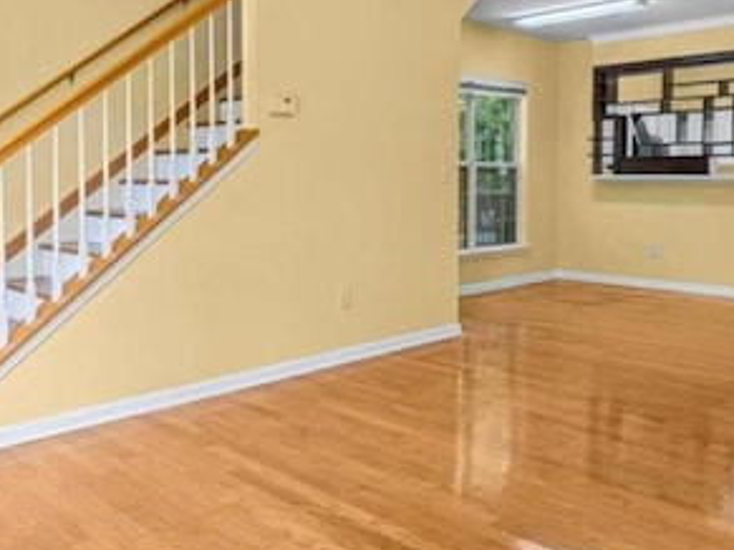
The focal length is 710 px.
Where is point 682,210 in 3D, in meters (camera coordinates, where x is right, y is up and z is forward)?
(3.02, 0.65, 6.96)

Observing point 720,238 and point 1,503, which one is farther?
point 720,238

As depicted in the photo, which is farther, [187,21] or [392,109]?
[392,109]

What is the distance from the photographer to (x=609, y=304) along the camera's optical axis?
642cm

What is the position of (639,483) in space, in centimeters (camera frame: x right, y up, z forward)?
(100, -75, 277)

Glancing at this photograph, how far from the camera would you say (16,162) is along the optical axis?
151 inches

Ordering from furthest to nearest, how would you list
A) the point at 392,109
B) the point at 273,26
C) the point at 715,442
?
the point at 392,109
the point at 273,26
the point at 715,442

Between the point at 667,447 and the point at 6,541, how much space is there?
98.9 inches

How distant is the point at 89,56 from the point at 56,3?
34cm

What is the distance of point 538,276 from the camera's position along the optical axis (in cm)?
763

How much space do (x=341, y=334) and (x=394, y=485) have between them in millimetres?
1784

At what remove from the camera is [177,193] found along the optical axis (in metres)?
3.54

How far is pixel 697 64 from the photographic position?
6.57m

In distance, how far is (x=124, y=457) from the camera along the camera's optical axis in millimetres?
2925

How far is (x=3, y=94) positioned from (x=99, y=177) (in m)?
0.70

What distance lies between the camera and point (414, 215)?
4.82 meters

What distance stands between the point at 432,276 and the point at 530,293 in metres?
2.24

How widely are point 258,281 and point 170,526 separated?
1733mm

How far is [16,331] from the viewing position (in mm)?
3061

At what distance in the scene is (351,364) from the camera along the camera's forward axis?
441 cm

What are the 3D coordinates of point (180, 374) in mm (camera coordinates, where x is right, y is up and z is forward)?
(-946, -482, 3619)

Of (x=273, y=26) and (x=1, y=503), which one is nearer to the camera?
(x=1, y=503)

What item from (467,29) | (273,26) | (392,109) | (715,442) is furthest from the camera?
(467,29)
